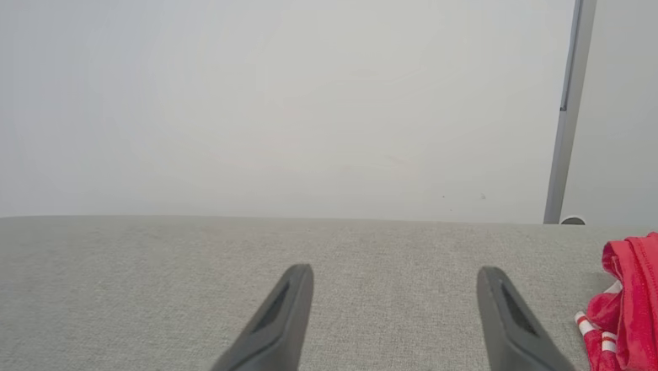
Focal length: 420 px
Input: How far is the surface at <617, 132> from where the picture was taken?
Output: 59.7 cm
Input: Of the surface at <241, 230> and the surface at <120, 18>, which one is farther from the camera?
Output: The surface at <120, 18>
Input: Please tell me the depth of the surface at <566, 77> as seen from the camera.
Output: 56.4 cm
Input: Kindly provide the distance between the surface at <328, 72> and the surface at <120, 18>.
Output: 32.6 cm
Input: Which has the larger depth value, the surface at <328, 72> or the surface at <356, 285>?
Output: The surface at <328, 72>
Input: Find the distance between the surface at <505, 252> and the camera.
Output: 36.5 cm
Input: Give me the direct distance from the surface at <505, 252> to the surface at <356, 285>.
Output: 14.7 cm
